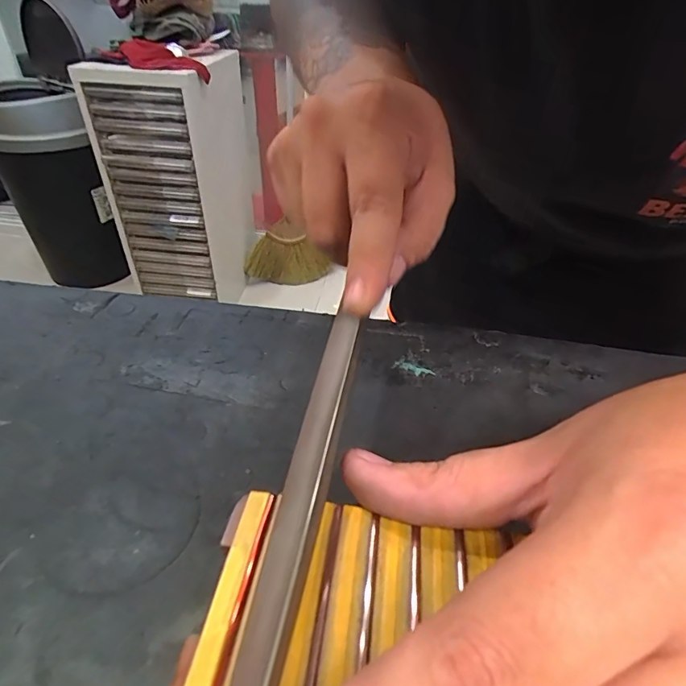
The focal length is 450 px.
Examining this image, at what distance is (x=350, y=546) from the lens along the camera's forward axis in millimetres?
119

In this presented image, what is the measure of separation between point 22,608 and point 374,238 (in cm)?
16.1

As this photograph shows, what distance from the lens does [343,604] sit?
4.27 inches

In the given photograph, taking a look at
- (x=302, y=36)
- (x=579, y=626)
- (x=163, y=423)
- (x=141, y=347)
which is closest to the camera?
(x=579, y=626)

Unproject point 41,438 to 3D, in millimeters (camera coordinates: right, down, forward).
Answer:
(-117, 37, 173)

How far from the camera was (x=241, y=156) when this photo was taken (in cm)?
143.1

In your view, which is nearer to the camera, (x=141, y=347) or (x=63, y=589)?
(x=63, y=589)

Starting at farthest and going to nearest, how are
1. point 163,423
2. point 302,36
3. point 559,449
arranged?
point 302,36, point 163,423, point 559,449

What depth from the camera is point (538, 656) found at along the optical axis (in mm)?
69

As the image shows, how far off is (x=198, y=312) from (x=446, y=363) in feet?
0.439

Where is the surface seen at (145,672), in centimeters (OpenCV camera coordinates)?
(-5.2, 8.7, 11.8)

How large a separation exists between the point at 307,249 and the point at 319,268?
0.356 ft

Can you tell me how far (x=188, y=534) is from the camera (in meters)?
0.147

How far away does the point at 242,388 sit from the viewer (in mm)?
199

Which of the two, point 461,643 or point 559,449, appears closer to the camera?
point 461,643

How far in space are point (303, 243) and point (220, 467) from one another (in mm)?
1490

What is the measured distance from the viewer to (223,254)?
142.8 cm

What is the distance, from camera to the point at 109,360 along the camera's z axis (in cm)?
20.9

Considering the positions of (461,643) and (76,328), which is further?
(76,328)

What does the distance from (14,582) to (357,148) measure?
0.187m

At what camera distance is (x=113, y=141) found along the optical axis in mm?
1114

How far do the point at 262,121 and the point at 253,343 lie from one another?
1.967 metres

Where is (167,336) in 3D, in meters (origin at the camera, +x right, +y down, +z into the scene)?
(-0.088, -0.003, 0.224)
